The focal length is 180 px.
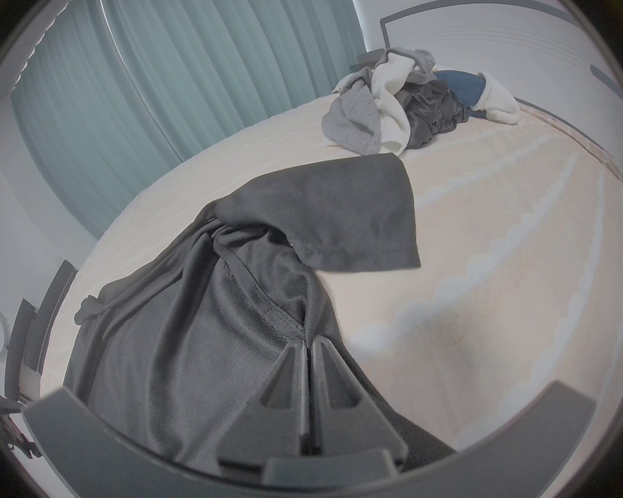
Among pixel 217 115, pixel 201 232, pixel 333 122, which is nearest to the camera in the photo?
pixel 201 232

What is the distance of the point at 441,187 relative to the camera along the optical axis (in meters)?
0.145

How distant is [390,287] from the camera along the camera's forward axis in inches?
4.10

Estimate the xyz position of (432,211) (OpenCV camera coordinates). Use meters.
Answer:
(0.100, -0.031, 0.130)

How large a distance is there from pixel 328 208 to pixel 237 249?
0.279 ft

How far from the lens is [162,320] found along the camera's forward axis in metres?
0.129

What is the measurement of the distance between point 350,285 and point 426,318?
50 mm

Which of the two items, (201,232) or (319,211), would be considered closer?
(319,211)

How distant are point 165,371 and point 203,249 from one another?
0.360 ft

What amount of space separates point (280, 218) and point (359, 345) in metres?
0.090

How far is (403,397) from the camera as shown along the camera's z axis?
0.065 m

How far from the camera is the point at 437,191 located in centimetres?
14.2

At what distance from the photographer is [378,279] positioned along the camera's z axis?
11.0 cm

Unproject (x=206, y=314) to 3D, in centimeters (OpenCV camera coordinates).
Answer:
(-8.2, 5.2, 12.2)

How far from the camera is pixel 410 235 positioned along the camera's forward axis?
113 mm

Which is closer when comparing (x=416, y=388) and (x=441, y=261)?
(x=416, y=388)

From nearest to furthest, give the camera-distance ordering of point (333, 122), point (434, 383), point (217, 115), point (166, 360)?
point (434, 383), point (166, 360), point (333, 122), point (217, 115)

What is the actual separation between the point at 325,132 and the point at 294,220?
0.780ft

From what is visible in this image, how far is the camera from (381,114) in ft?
0.619

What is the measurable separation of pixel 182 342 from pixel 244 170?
1.000 ft

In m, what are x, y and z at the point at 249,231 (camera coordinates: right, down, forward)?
(-0.051, -0.015, 0.141)

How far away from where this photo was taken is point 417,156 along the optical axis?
7.43 inches

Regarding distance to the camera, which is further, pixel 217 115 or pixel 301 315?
pixel 217 115
